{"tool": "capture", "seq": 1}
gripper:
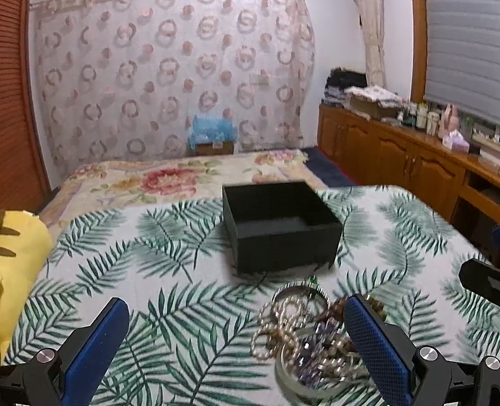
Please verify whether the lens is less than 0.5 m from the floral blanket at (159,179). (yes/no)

no

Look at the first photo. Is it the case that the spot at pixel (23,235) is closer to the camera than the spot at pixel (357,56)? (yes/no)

yes

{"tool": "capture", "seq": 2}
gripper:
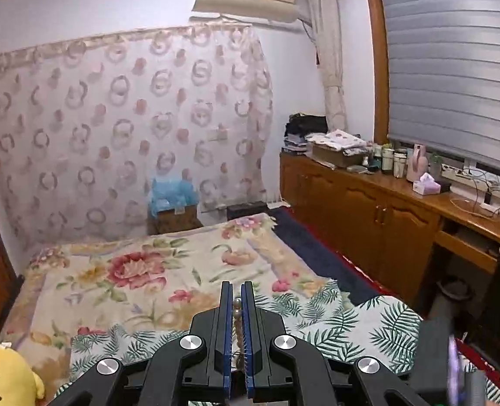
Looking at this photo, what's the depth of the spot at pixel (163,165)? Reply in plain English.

Maybe 1.98 m.

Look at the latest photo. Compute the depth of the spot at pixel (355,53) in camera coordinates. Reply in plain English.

Roughly 1.82 m.

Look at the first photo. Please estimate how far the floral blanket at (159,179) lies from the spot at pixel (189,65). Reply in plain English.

Just about 1.16 m.

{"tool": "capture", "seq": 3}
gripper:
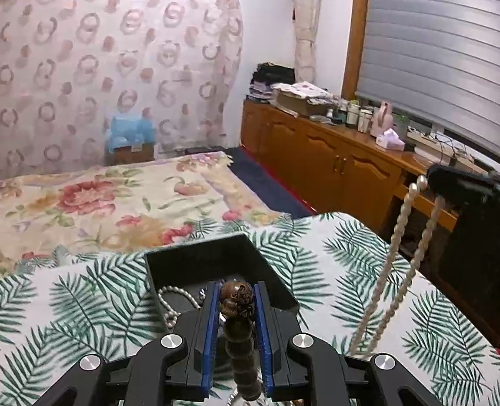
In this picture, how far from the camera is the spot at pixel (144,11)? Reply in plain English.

Estimated at 1.47 m.

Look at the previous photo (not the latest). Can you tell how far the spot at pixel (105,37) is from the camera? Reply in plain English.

1.46 m, roughly.

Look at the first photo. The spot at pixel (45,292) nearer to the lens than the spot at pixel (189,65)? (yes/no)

yes

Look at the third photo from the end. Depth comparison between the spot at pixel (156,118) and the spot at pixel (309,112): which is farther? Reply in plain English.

I think the spot at pixel (309,112).

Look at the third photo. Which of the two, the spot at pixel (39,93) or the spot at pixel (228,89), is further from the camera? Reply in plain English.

That would be the spot at pixel (228,89).

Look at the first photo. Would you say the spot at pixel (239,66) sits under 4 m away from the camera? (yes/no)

yes

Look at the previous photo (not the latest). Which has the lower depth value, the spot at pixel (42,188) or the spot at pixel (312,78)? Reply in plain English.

The spot at pixel (42,188) is nearer the lens.

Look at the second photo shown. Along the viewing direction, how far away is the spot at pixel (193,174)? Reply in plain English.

Approximately 2.10 m.

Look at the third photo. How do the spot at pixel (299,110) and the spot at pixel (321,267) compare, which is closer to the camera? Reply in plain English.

The nearer one is the spot at pixel (321,267).

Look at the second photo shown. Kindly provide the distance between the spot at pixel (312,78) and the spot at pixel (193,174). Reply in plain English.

They're about 1.41 m apart.

